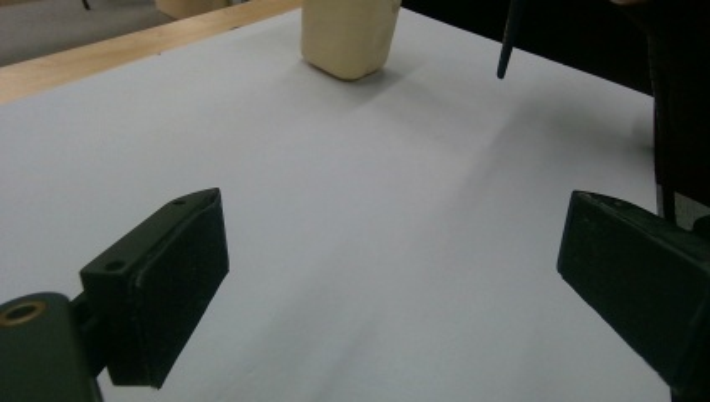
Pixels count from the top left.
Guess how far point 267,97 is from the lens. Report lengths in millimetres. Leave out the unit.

356

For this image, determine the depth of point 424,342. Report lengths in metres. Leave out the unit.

0.206

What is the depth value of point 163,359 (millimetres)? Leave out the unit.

69

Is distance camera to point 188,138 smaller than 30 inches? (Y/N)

Y

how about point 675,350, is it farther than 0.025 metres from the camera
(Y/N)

Y

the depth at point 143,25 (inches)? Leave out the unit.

76.8

